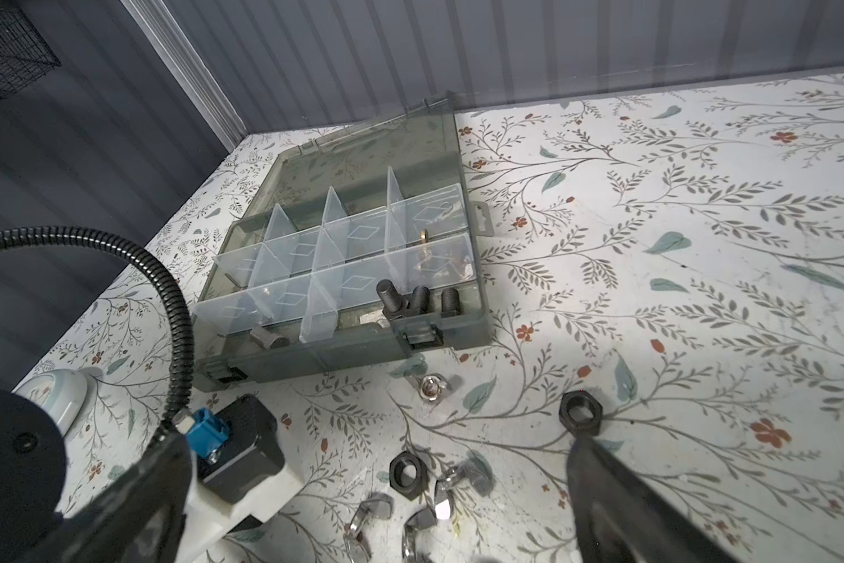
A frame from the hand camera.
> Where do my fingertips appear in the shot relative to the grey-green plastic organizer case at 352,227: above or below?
Below
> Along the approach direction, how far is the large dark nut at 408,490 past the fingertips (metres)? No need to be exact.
0.09 metres
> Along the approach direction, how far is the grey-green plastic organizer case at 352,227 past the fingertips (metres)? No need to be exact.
0.28 metres
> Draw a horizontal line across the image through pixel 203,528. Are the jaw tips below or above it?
Above
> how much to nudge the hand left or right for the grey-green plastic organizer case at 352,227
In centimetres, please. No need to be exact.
Left 3 centimetres
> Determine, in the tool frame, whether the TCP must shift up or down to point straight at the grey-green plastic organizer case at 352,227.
Down
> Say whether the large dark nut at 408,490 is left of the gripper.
No
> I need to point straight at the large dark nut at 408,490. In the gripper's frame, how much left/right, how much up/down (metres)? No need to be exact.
Right 0.02 metres / down 0.16 metres
